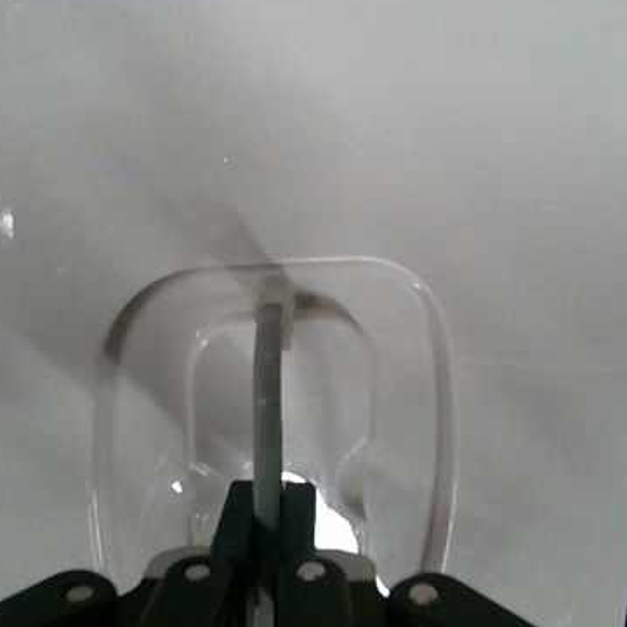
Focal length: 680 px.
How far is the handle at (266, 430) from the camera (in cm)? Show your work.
Actual size ≈ 5.2 cm
Opposite edges: (266, 528), (268, 303)
Apparent size = √((268 − 266)² + (528 − 303)²) = 225 px
Depth = focal length × actual size / apparent size = 680 × 5.2 / 225 = 15.7 cm
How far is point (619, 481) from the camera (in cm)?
22.5
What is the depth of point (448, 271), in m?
0.198
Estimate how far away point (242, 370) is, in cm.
19.4
